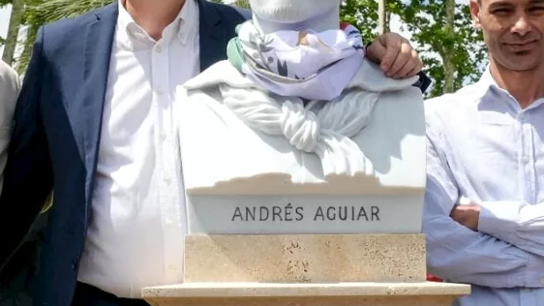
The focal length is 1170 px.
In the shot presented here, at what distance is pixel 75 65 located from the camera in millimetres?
3656

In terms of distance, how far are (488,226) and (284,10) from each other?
853 millimetres

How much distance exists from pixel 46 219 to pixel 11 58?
1816 cm

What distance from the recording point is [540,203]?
335cm

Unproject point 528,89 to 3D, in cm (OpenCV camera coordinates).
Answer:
(79, -20, 361)

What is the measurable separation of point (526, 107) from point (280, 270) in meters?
1.07

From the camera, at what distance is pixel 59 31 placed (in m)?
3.75

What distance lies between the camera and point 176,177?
3488 millimetres

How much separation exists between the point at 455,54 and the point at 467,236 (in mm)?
24276

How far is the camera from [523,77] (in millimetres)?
3589

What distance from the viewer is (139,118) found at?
11.9ft

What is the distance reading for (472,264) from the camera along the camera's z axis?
132 inches

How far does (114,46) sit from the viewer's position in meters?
3.73

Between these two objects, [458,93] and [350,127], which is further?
[458,93]

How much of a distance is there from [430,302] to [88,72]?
135 cm

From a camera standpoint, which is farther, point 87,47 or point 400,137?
point 87,47

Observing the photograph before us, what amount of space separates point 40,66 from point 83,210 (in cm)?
56

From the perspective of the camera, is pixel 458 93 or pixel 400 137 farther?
pixel 458 93

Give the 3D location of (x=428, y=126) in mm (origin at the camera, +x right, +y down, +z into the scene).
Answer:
(488, -83, 3648)

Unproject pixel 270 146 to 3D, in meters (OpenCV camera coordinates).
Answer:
(0.00, -0.02, 3.09)

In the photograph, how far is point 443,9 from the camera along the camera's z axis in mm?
27873
